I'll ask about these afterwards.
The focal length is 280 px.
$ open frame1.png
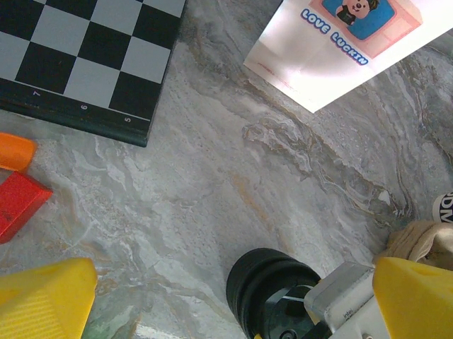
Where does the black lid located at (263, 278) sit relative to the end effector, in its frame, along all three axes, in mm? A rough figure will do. Right 28 mm / down 131 mm / forward 119 mm.
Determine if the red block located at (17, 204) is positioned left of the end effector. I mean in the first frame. Yes.
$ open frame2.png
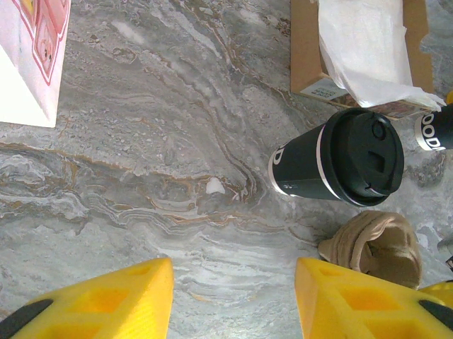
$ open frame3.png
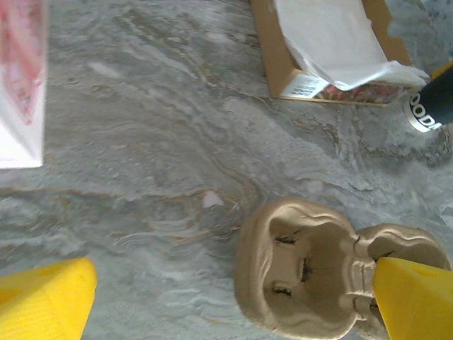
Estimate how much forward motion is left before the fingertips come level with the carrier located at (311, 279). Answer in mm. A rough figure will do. Roughly 120 mm.
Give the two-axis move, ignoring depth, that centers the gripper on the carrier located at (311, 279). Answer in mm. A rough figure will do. Right 73 mm / down 131 mm.
